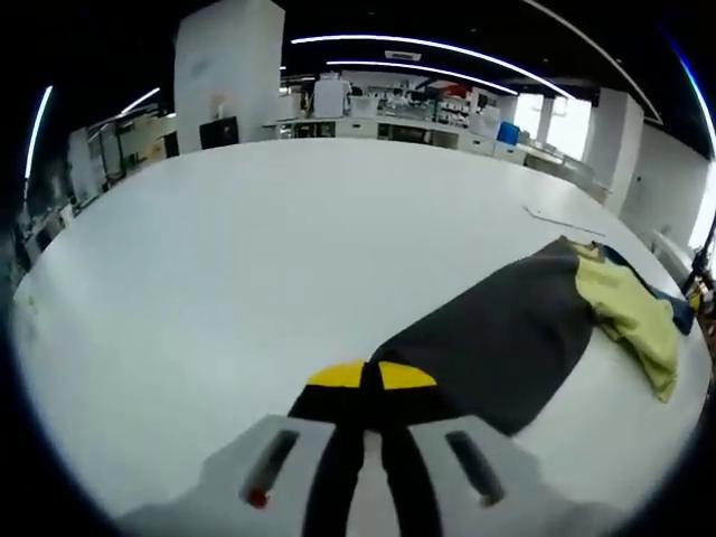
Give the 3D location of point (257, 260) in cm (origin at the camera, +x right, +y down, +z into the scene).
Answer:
(-11.6, -0.4, 23.0)

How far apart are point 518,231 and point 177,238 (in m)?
0.522

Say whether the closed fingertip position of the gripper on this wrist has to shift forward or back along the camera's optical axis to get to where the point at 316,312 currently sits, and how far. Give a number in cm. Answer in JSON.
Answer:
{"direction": "forward", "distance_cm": 5.8}

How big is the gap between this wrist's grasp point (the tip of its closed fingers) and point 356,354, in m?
0.034

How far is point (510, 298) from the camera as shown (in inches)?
7.81

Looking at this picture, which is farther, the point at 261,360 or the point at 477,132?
the point at 477,132

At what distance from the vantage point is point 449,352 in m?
0.147

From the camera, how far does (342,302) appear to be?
0.193 meters

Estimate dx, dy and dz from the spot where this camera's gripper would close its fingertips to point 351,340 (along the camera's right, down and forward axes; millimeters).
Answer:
(-9, 5, 40)

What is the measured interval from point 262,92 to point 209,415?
2894mm

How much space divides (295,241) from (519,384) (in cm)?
26.0

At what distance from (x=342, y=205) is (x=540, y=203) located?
1.601 ft

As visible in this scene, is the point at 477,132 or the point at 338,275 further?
the point at 477,132

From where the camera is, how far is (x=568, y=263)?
0.245m

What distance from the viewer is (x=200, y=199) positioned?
36.5 cm

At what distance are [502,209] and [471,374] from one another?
357 millimetres

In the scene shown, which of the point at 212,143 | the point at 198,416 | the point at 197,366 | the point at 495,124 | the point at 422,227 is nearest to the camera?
the point at 198,416

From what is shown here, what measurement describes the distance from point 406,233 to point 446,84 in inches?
285.59

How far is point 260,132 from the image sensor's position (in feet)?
6.802

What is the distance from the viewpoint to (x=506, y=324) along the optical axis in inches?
6.81

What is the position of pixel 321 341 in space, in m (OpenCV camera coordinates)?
(-0.034, 0.056, 0.162)

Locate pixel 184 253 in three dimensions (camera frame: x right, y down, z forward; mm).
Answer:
(-233, -13, 232)

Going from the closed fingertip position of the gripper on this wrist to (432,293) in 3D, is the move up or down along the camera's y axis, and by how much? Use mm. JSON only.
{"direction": "up", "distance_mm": 23}

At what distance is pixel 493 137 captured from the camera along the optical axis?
200.4 cm

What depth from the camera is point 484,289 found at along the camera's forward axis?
0.688 feet

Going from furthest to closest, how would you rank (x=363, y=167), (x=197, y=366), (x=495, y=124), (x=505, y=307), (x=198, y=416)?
1. (x=495, y=124)
2. (x=363, y=167)
3. (x=505, y=307)
4. (x=197, y=366)
5. (x=198, y=416)

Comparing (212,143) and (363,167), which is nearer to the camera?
(363,167)
